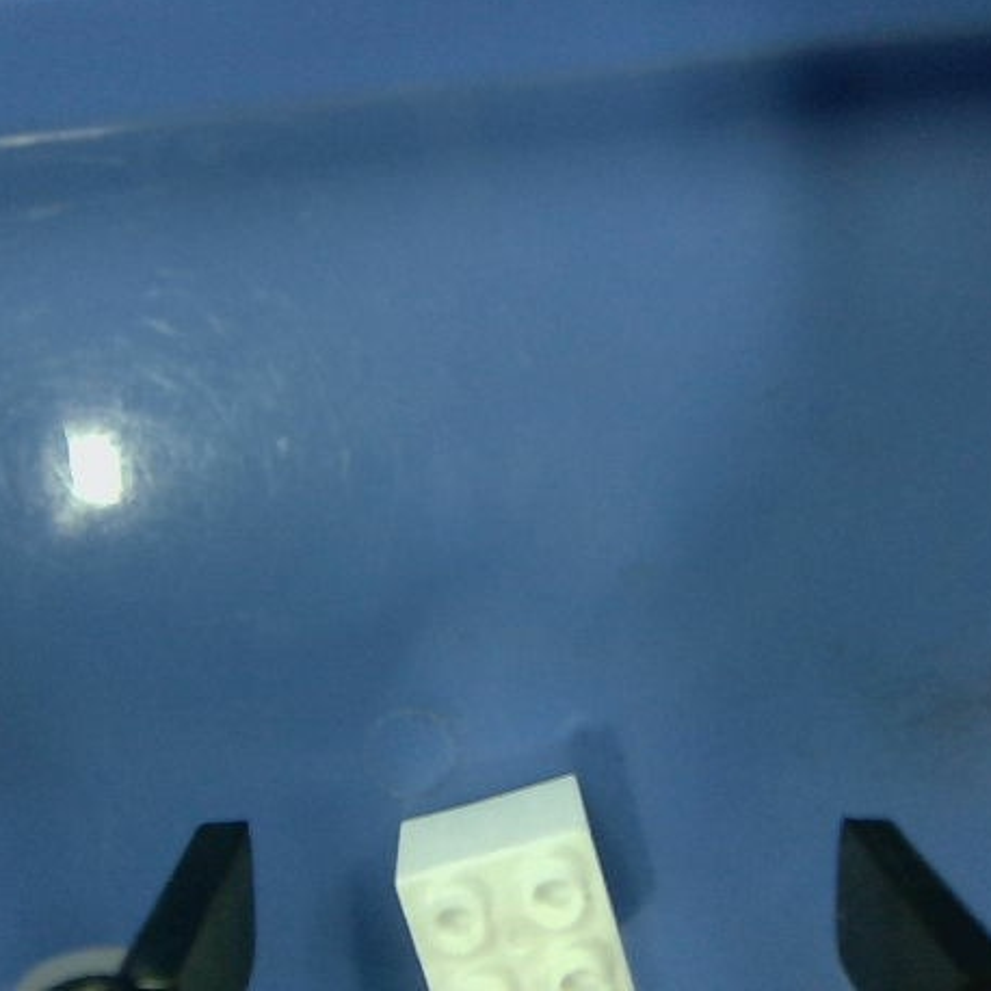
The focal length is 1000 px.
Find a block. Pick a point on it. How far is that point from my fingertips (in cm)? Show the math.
Where the fingertips would meet: pixel (550, 835), depth ≈ 16.0 cm
Block: pixel (498, 877), depth ≈ 16.1 cm
Ahead = object depth - fingertip depth = 16.1 - 16.0 = 0.1 cm
Right of the fingertips ≈ -0.8 cm
Down from the fingertips ≈ 0.7 cm
Straight-line distance = √(ahead² + right² + down²) = √(0.1² + (-0.8)² + 0.7²) = 1.1 cm
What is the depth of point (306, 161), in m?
0.161
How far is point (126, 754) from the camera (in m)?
0.178
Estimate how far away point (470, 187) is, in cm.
16.2
